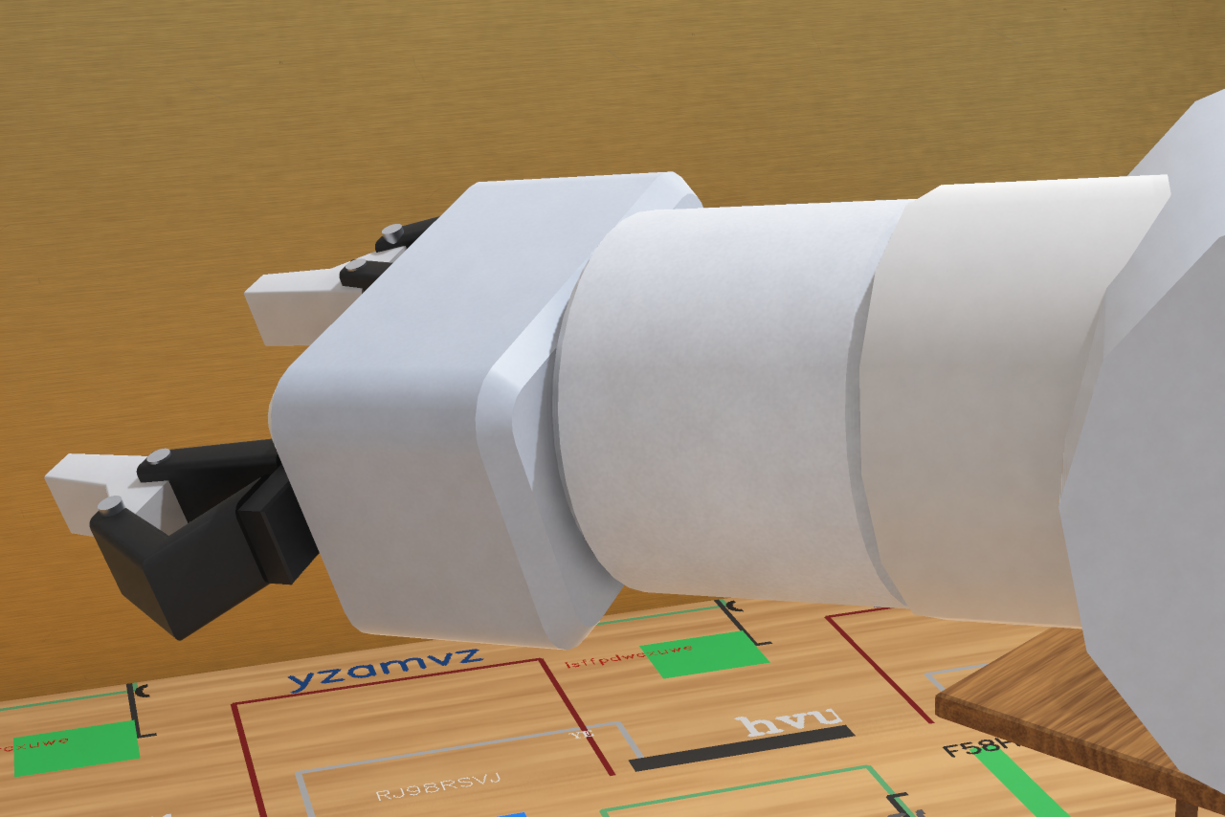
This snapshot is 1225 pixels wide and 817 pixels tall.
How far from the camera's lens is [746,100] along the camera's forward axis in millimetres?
850

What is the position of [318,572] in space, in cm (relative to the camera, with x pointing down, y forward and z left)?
(6.8, 85.7, 12.2)

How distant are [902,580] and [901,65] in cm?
57.5

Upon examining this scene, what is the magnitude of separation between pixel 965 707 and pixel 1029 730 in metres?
0.021

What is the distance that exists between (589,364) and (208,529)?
0.075 m

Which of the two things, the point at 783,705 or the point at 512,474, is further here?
the point at 783,705

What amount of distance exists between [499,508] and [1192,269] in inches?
4.96

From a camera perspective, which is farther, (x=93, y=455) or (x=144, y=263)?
(x=144, y=263)

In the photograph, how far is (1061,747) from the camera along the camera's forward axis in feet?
1.854

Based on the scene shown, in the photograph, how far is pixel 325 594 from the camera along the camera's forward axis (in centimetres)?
86.1

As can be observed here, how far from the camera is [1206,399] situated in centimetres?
26.1

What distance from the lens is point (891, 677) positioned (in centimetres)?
83.3

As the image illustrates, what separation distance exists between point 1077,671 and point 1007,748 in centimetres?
17.8

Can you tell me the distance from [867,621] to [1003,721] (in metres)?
0.310

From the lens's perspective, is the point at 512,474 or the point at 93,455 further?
the point at 93,455

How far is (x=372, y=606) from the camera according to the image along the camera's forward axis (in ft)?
1.199

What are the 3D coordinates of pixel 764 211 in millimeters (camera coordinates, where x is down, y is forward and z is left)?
(-33, 345, -25)

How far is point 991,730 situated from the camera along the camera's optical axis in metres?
0.580

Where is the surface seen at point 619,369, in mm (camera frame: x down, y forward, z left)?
(-6, 333, -1)

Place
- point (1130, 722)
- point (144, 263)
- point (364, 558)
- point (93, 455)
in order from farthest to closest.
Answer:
1. point (144, 263)
2. point (1130, 722)
3. point (93, 455)
4. point (364, 558)

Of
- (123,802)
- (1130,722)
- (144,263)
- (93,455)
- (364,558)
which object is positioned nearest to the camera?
(364,558)

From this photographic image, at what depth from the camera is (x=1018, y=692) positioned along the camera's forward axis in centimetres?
59.0

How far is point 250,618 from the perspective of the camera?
85.4cm
